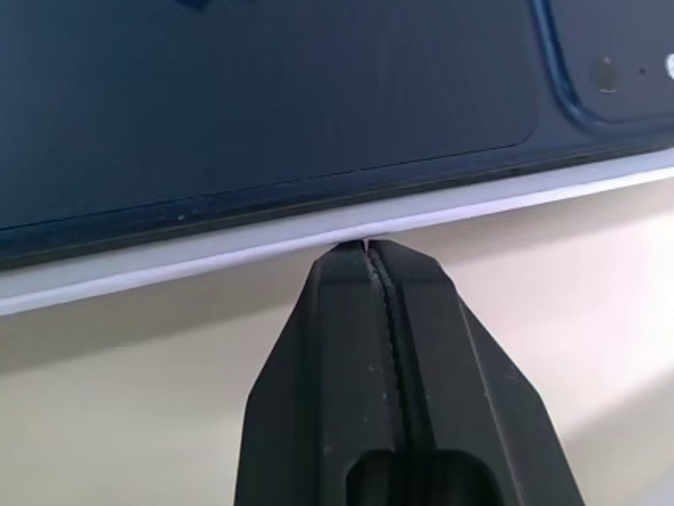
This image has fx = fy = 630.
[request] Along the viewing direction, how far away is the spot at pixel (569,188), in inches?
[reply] About 5 inches
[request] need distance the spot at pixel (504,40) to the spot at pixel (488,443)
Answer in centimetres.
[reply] About 8 centimetres
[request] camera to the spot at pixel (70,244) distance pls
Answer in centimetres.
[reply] About 8 centimetres
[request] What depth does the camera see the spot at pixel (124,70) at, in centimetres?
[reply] About 8 centimetres
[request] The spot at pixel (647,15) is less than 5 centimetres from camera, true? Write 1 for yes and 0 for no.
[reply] 0
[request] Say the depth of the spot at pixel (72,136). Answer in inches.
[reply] About 3 inches
